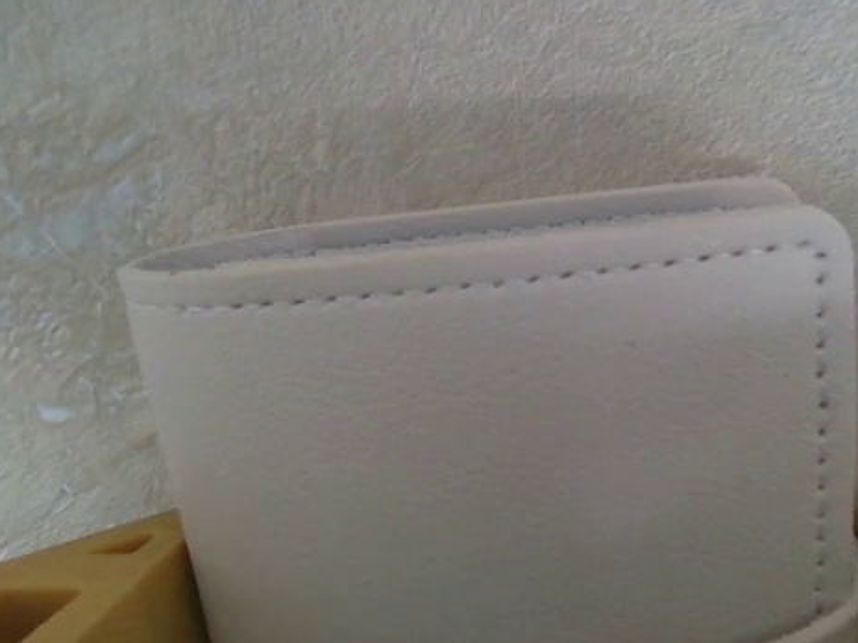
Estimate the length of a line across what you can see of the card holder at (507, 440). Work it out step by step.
True span ≈ 6.8 cm
Edges: (170, 477), (854, 445)
Span in the image = √((854 − 170)² + (477 − 445)²) = 685 px
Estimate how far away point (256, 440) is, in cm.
6.6
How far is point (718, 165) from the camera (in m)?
0.09
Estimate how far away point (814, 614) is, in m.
0.07
